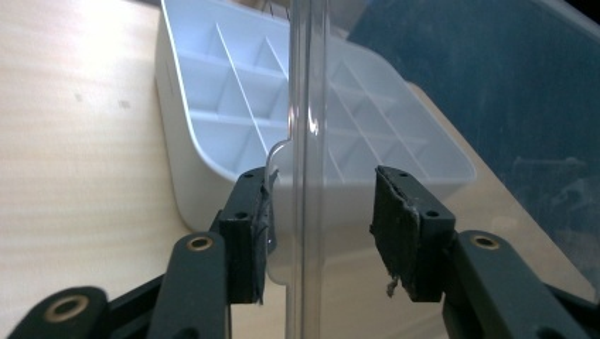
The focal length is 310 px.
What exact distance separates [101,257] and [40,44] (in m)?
0.215

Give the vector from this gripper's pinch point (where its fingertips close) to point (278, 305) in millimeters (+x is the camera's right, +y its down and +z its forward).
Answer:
(-25, 90, 107)

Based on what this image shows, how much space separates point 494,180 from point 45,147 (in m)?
0.306

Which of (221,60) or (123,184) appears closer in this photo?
(123,184)

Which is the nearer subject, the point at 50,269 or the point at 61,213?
the point at 50,269

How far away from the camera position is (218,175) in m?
0.173

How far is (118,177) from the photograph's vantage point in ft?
0.740

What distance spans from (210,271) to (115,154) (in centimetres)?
22.1

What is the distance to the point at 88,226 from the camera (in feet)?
0.638

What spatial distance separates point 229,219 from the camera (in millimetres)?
70

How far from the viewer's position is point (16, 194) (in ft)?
0.615

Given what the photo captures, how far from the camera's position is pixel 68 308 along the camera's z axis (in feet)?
0.171

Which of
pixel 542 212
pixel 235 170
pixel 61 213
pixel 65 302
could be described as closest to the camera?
pixel 65 302

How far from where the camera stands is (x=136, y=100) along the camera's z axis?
0.925 feet

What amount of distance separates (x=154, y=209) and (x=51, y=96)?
12.9cm

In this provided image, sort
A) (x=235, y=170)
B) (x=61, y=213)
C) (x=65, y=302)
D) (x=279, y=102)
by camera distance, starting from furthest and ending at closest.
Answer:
(x=279, y=102) → (x=235, y=170) → (x=61, y=213) → (x=65, y=302)

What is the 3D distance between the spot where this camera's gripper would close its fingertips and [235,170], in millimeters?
173

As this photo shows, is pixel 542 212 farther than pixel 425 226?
Yes

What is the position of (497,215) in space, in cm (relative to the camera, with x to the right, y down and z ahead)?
(12.5, 2.9, 19.4)

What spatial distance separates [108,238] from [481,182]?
24.1cm

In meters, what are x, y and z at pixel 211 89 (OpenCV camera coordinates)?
(-0.086, -0.078, 0.297)

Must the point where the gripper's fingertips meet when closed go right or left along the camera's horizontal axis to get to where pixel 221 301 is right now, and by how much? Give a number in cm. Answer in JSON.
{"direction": "left", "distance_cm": 2.2}

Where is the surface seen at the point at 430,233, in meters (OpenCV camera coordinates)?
(0.030, 0.015, 0.070)

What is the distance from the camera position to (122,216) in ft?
0.685

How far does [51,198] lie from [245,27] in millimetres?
251

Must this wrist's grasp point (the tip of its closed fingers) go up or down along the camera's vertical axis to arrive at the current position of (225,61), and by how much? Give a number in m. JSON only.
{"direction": "up", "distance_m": 0.111}

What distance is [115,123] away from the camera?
0.255m
